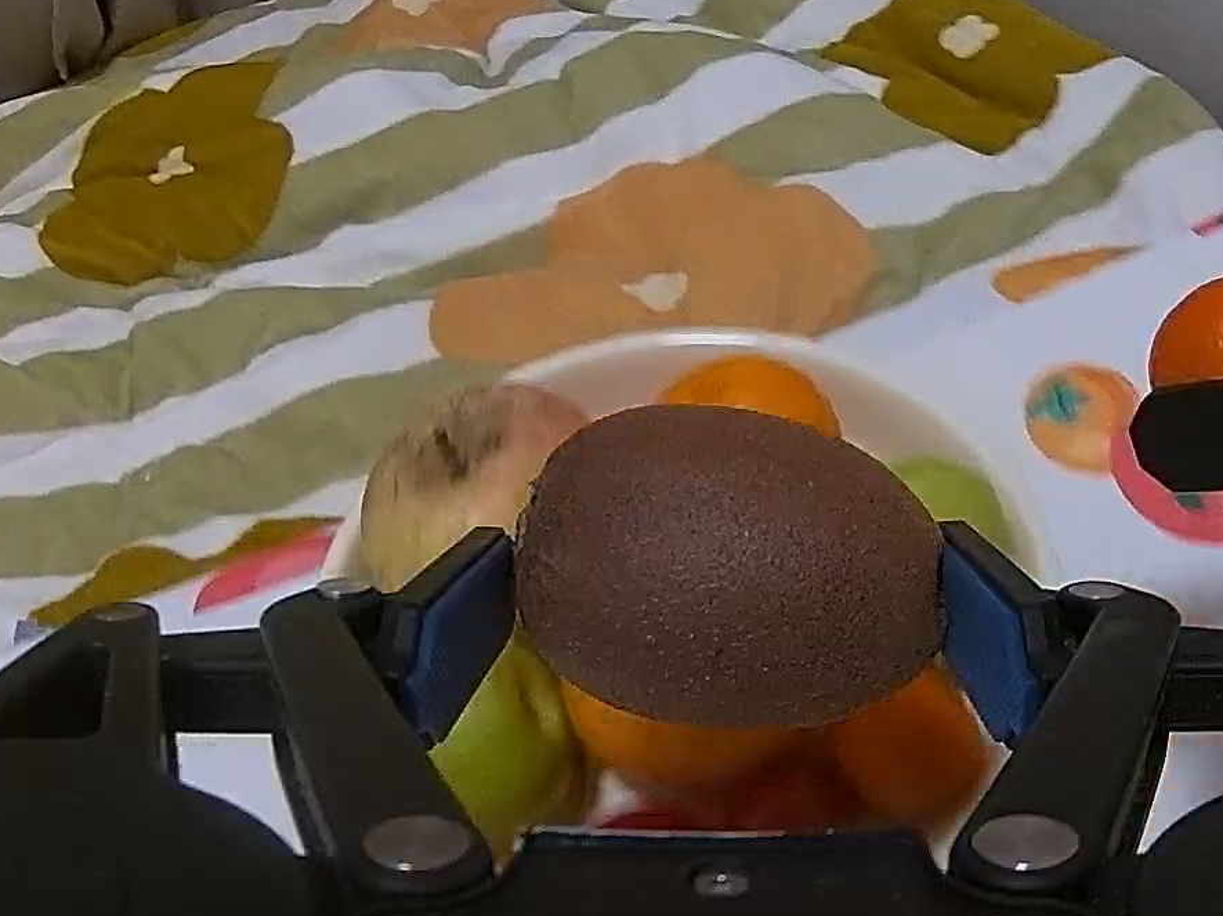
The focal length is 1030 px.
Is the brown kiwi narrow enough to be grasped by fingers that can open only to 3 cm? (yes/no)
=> No
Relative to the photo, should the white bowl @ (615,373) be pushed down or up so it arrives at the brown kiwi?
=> Down
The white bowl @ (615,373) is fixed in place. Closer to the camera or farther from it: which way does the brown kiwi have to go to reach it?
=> Farther
